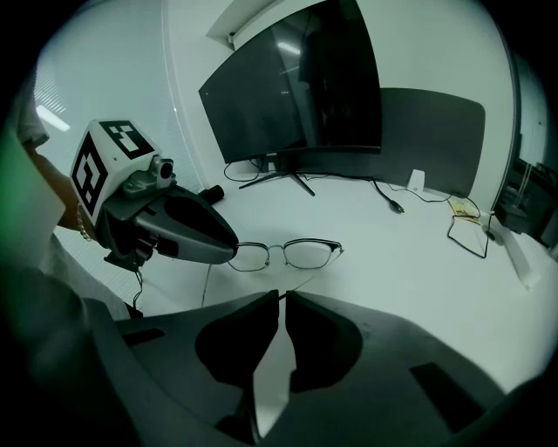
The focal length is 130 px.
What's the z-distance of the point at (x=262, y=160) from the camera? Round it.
Depth: 19 inches.

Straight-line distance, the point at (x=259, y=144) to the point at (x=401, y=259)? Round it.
About 19 inches.

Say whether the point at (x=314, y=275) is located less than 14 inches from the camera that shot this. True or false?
True.

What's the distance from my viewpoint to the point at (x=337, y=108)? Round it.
Looks like 9 inches.

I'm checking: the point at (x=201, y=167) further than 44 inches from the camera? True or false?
False.

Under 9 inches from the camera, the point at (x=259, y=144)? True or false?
False.

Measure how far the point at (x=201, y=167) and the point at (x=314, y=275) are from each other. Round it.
Roughly 34 inches.

